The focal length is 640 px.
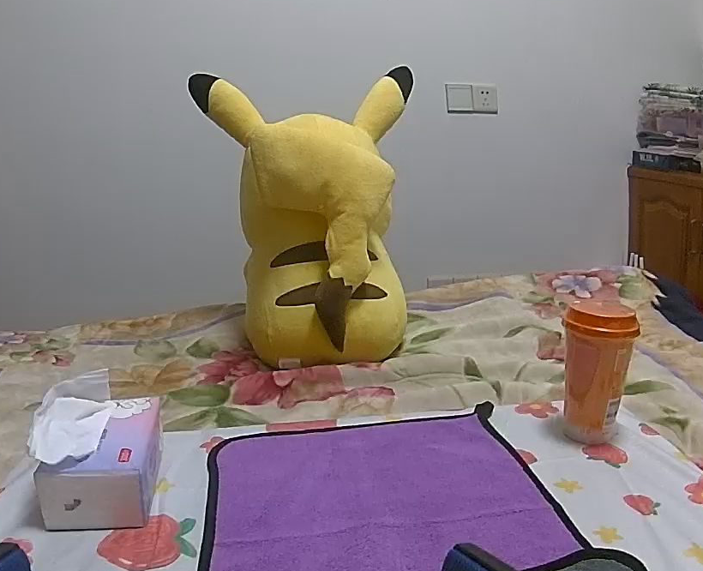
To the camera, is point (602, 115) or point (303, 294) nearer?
point (303, 294)

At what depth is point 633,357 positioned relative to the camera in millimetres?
900

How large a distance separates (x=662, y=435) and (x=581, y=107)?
1.575 meters

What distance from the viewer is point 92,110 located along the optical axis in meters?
1.676

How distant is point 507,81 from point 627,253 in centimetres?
72.3

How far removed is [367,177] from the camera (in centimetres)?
84.2

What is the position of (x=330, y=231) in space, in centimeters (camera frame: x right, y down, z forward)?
(-2.6, -7.0, 83.9)

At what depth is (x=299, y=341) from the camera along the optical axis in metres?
0.856

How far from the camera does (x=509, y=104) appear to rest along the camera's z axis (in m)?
1.929

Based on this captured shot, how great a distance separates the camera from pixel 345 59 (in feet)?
5.932

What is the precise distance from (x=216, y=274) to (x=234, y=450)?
128.7 centimetres

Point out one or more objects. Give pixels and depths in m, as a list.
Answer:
- yellow plush toy [321,264]: 0.865 m
- purple towel [373,495]: 0.514 m
- tissue box [103,470]: 0.454 m
- orange cup [597,371]: 0.594 m
- white strawberry-print cloth [664,521]: 0.465 m

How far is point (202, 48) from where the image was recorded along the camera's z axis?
171.6 cm

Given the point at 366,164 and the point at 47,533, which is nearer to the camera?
the point at 47,533

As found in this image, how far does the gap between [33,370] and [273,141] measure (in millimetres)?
486

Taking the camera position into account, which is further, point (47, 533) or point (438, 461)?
point (438, 461)

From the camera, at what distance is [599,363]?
59.2cm

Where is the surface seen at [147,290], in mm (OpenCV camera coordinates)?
(-595, 5, 1808)
